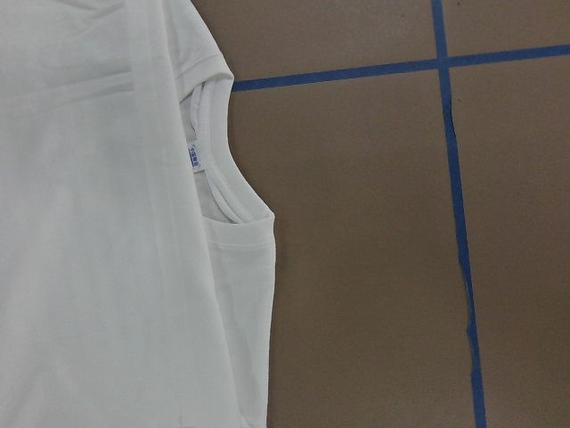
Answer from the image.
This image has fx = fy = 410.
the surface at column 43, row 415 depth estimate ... 395 mm
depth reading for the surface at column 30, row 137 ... 413 mm
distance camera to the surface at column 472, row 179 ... 392 mm
